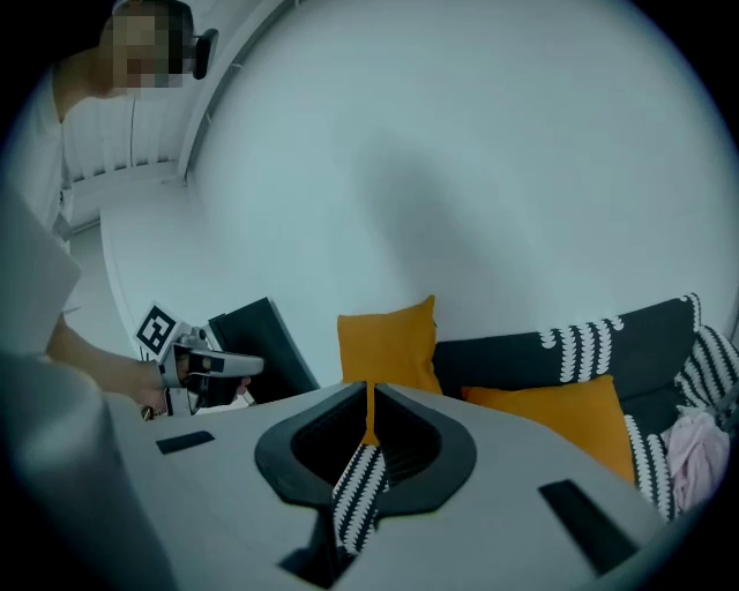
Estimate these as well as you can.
Pixel (455, 239) sits 463 millimetres from the camera.
Between pixel (480, 305) and pixel (498, 232), the distance is 221 millimetres.
Depth-wise, of pixel (375, 272) and pixel (498, 232), the nearer is pixel (498, 232).
